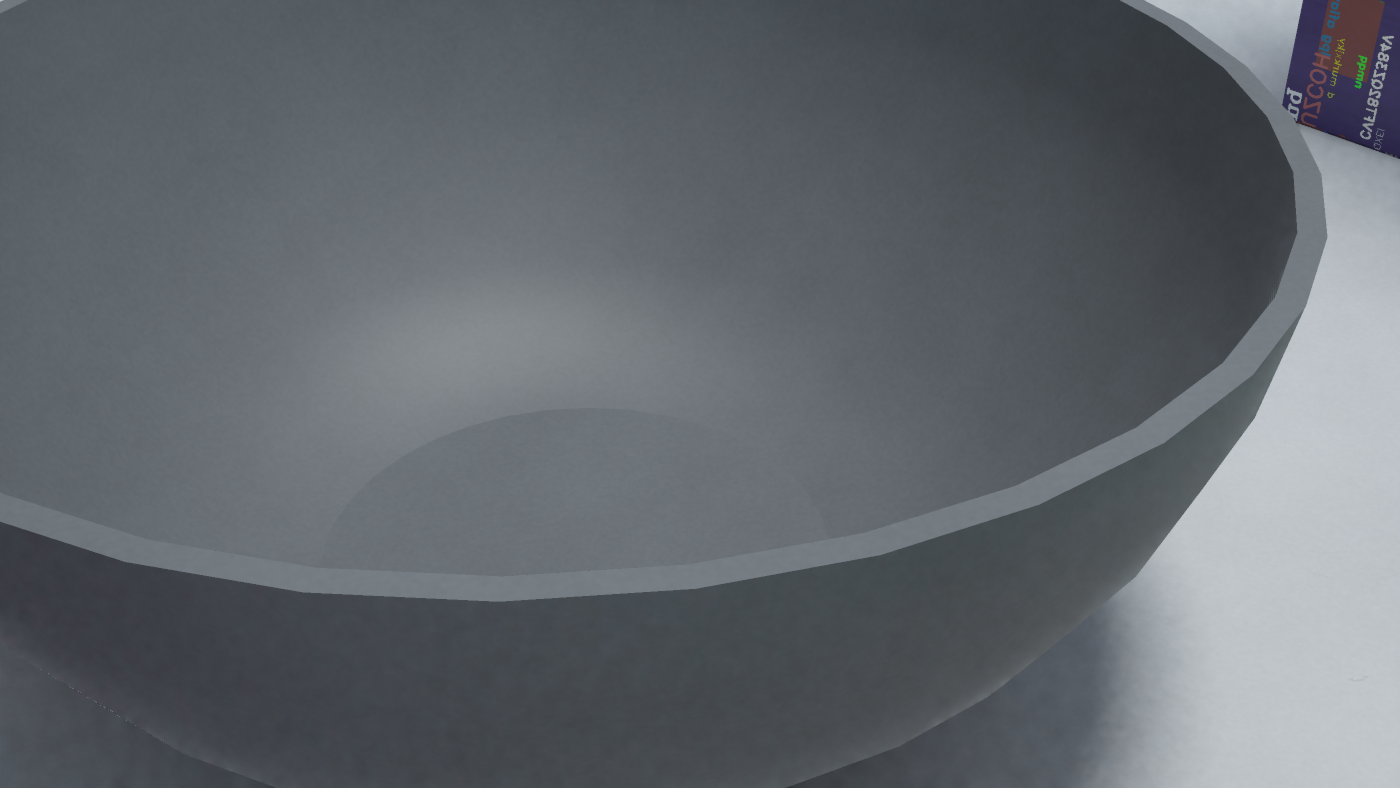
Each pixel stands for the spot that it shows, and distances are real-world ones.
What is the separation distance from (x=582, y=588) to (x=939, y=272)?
5.46 inches

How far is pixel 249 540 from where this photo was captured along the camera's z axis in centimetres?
23.8

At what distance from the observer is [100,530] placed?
0.461 ft

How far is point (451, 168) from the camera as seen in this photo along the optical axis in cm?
28.1

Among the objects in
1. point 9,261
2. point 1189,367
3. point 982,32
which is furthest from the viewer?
point 982,32

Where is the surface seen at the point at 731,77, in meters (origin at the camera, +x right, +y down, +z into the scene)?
(0.005, -0.050, 0.280)

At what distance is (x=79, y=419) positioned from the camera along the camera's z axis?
23.1 centimetres

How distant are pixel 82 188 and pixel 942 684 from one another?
0.148 meters

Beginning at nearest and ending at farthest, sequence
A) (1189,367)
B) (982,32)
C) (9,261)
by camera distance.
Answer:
(1189,367) → (9,261) → (982,32)

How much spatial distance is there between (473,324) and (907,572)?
5.79 inches

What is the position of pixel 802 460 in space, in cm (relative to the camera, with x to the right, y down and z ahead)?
(1.5, 1.0, 25.7)

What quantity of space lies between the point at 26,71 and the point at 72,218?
0.021m

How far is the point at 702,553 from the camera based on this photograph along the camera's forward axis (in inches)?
9.44

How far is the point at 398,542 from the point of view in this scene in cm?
24.2

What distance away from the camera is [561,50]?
0.925ft

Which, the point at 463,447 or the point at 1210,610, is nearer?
the point at 1210,610

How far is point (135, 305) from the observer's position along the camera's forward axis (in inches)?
9.79

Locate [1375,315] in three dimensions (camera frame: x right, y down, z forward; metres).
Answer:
(0.115, -0.013, 0.300)

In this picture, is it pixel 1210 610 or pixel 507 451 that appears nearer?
pixel 1210 610

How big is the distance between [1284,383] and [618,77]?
118mm

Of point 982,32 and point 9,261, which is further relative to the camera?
point 982,32

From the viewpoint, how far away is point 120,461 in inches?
9.18

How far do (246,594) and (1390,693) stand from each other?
152 millimetres
